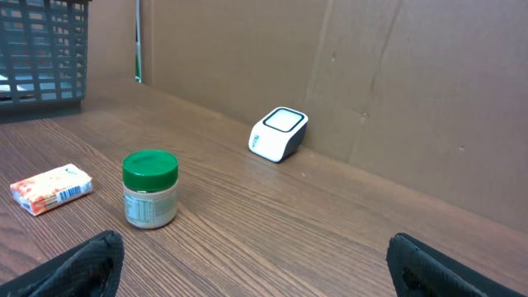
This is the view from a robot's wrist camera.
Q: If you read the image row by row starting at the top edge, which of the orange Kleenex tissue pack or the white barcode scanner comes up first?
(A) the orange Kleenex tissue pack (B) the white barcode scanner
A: (B) the white barcode scanner
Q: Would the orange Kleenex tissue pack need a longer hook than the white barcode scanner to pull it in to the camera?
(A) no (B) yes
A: (A) no
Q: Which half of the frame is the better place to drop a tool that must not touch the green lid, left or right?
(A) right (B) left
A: (A) right
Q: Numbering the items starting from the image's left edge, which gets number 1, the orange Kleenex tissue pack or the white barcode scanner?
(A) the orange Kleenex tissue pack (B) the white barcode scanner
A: (A) the orange Kleenex tissue pack
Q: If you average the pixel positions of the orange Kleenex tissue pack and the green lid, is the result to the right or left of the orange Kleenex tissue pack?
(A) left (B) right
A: (B) right
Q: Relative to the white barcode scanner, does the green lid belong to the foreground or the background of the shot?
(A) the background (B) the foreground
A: (B) the foreground
